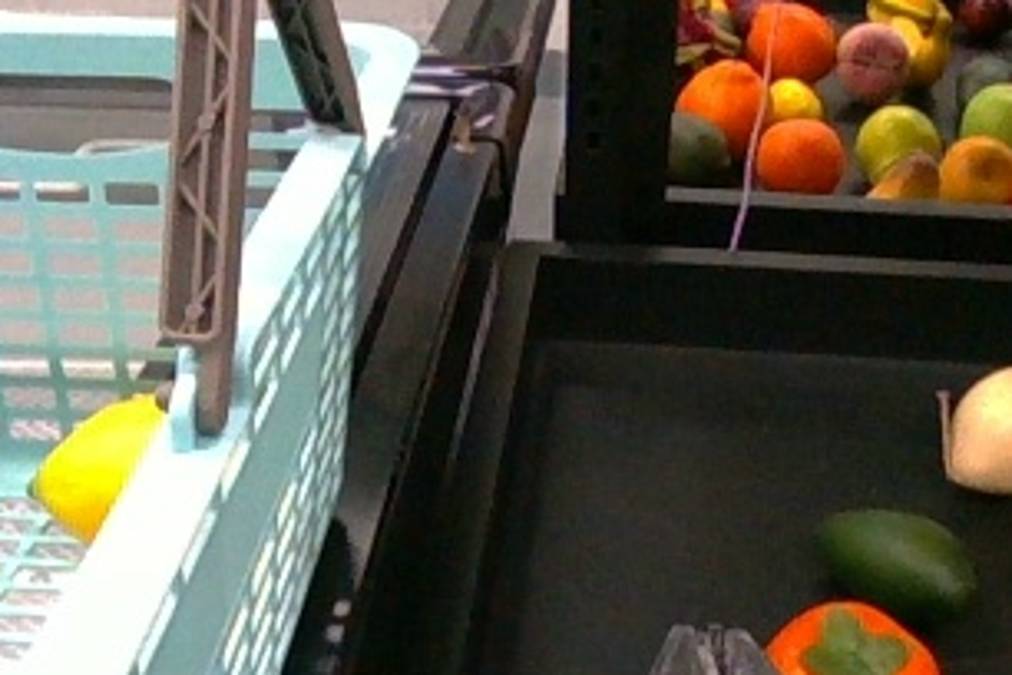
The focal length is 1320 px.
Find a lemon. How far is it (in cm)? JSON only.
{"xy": [81, 478], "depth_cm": 46.5}
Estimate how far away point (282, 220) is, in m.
0.312
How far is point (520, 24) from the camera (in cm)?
109.1
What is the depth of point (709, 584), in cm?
73.0
